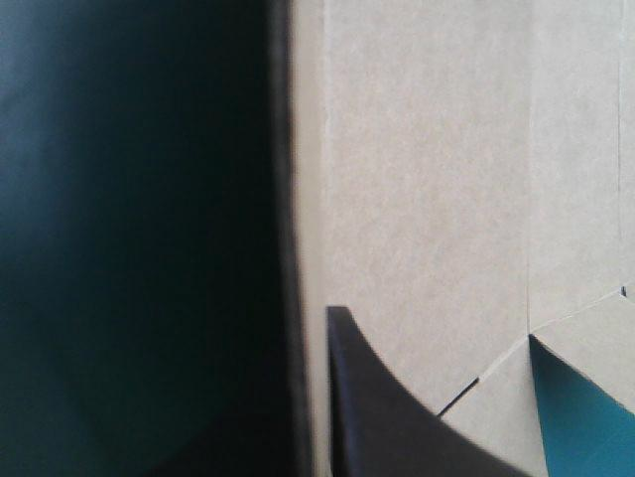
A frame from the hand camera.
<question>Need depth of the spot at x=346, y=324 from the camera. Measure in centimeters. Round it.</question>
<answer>Maybe 10 centimeters.</answer>
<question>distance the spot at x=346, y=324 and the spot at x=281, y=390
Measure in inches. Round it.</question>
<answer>roughly 1 inch</answer>
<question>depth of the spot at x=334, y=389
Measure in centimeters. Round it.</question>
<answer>I'd estimate 8 centimeters.</answer>
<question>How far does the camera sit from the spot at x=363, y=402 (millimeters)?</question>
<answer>76 millimeters.</answer>
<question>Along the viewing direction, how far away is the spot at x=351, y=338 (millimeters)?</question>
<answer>Estimated at 98 millimeters.</answer>
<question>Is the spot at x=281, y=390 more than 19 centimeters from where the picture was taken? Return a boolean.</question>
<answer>false</answer>
